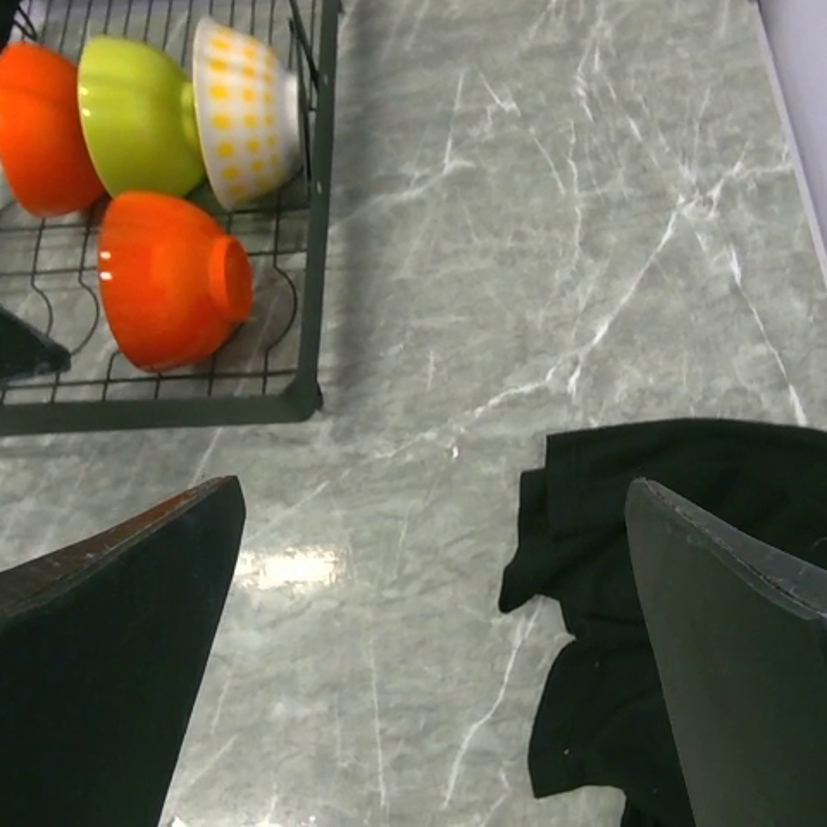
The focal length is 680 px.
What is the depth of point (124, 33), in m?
0.577
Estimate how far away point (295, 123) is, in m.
0.435
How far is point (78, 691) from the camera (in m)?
0.085
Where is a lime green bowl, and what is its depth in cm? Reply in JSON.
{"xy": [142, 112], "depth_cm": 42.2}
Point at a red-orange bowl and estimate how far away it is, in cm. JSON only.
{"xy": [37, 121], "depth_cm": 42.0}
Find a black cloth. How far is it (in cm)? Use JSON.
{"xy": [724, 469], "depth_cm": 39.8}
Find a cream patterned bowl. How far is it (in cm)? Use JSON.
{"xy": [243, 112], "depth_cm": 41.1}
